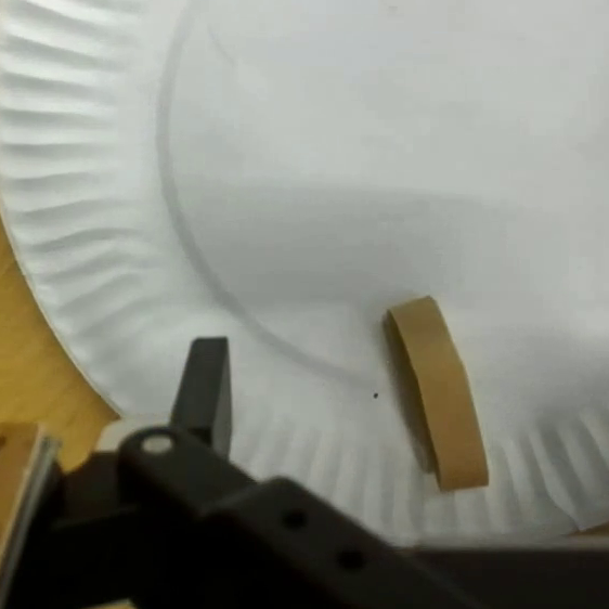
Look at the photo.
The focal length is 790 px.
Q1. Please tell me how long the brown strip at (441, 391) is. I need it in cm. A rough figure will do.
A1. 6 centimeters

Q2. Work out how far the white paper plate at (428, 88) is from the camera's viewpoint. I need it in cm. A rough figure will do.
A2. 20 centimeters

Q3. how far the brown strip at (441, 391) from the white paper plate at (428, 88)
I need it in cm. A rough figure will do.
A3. 8 centimeters

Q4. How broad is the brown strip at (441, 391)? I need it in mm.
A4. 15 millimeters

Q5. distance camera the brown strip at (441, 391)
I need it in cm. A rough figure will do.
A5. 21 centimeters

